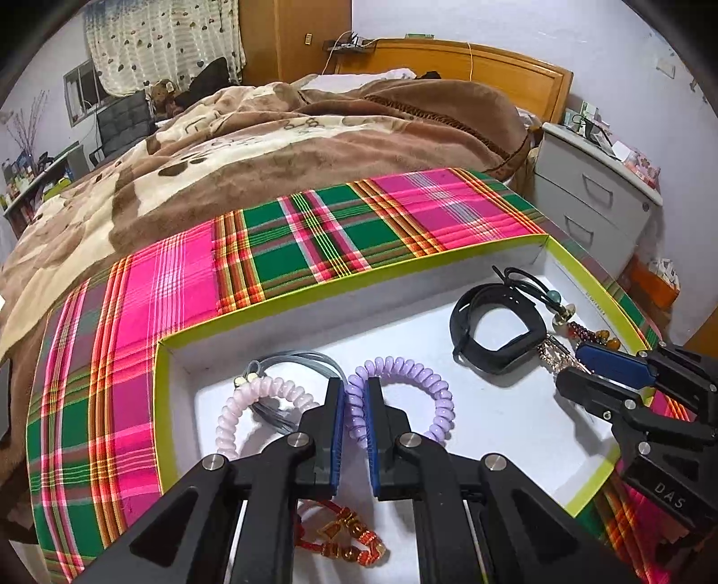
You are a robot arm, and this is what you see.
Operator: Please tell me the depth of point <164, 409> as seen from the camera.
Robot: 0.100 meters
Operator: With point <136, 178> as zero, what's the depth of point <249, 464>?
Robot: -0.405 meters
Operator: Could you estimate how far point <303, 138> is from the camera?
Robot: 0.558 meters
